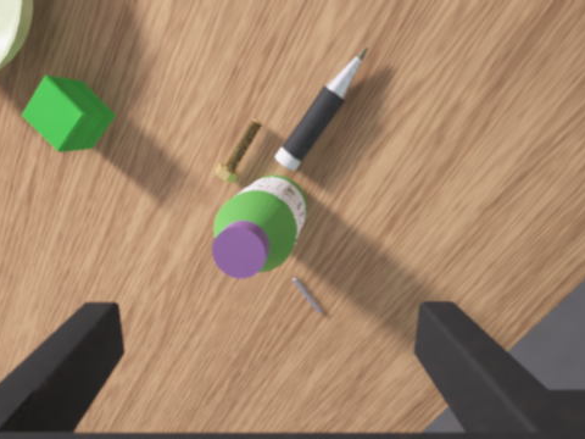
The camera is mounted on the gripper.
### Quick check: how far is the bolt seen at <238, 153> from the marker seen at <318, 116>?
My estimate is 6.9 cm.

### Say the depth of the bottle seen at <258, 227>.
19.0 cm.

### What's the depth of the bolt seen at <238, 153> in this frame?
26.9 cm, roughly.

### Estimate the true distance between the spot at pixel <207, 300> and the cube seen at <67, 114>.
Roughly 19.7 cm in a straight line.

### how far away is the spot at pixel <141, 238> from the camera in this shot
31.6 cm or so.

### So how far away from us is the cube seen at <67, 114> in this picture?
It's roughly 25.0 cm from the lens.

